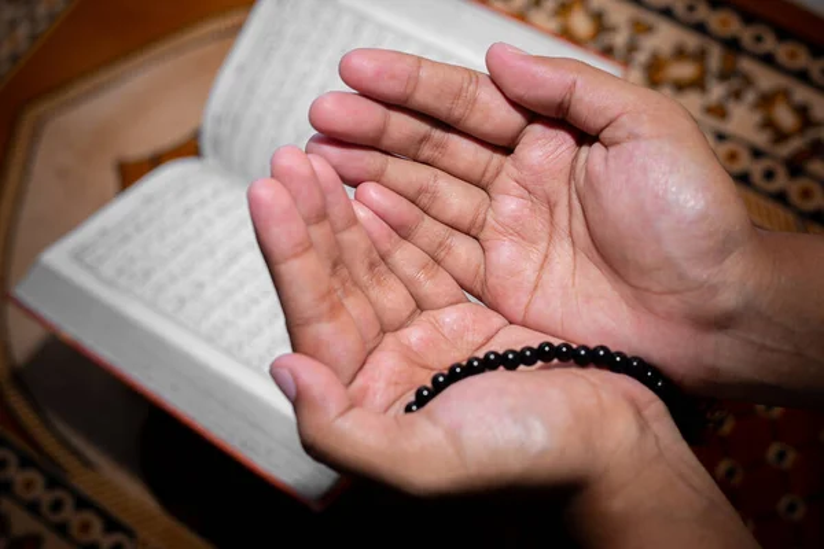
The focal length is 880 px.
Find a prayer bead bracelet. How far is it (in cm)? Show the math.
Location: (582, 358)
Edge pixels: (434, 375), (706, 402)
Size in the image = √((706 − 434)² + (402 − 375)²) = 273 px
Actual size ≈ 10.0 cm
Depth = focal length × actual size ÷ size in the image = 880 × 10.0 ÷ 273 = 32.2 cm
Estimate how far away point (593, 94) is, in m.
0.320
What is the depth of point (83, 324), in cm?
41.6
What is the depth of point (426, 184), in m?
0.342
